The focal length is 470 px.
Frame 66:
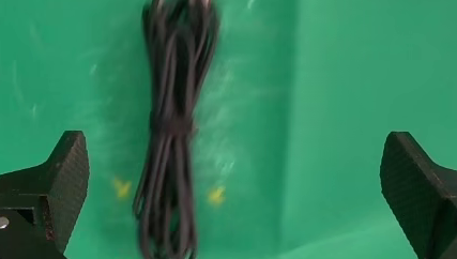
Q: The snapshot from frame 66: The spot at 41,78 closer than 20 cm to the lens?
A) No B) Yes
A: A
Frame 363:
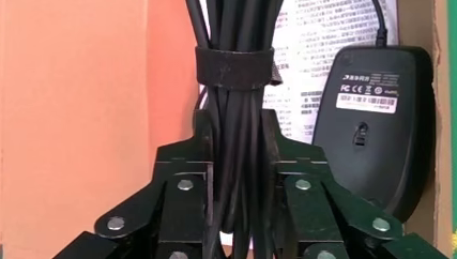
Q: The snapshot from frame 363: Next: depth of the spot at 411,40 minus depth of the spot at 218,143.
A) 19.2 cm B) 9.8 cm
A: B
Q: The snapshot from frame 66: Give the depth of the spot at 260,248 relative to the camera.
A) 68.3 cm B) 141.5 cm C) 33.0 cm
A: C
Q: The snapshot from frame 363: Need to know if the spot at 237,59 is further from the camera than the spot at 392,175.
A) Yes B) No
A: B
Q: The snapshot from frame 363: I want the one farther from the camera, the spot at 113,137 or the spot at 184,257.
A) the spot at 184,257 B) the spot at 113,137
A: B
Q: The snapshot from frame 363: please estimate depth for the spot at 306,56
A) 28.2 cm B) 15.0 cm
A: A
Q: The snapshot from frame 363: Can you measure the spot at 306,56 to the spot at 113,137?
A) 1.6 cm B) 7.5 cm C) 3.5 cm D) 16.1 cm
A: D
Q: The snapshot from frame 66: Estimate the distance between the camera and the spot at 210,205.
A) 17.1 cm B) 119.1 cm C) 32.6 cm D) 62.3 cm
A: C
